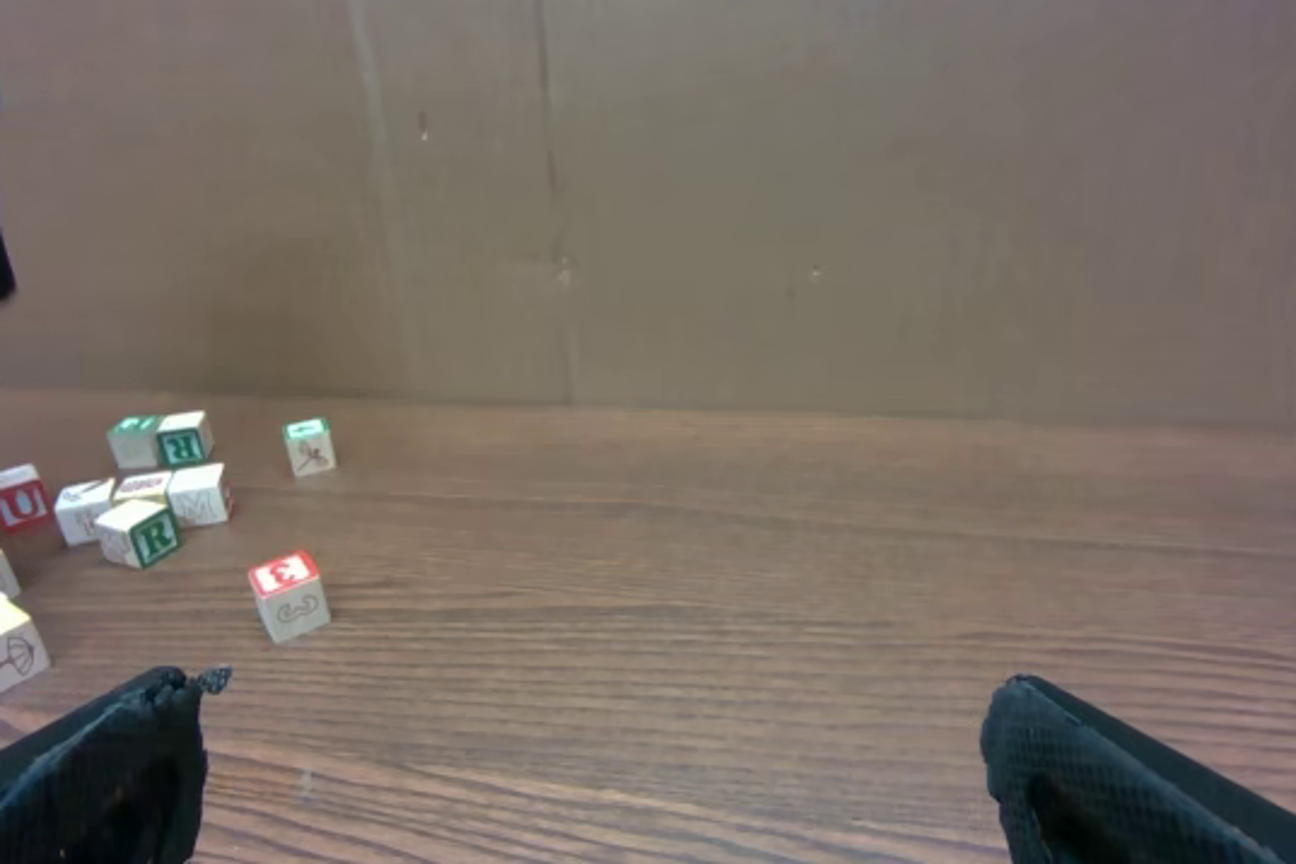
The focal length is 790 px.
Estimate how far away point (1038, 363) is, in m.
0.563
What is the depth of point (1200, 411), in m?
0.553
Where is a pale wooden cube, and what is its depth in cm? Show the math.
Position in the image: (285, 582)
Edge pixels: (277, 561), (302, 632)
Size in pixels = √((302 − 277)² + (632 − 561)²) = 75 px
Actual size ≈ 3.8 cm
Depth = focal length × actual size ÷ size in pixels = 790 × 3.8 ÷ 75 = 40.0 cm
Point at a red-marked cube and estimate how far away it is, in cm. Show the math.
Position in the image: (18, 491)
Edge pixels: (8, 469), (27, 526)
Size in pixels = √((27 − 8)² + (526 − 469)²) = 60 px
Actual size ≈ 4.0 cm
Depth = focal length × actual size ÷ size in pixels = 790 × 4.0 ÷ 60 = 52.7 cm
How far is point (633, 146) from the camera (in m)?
0.562
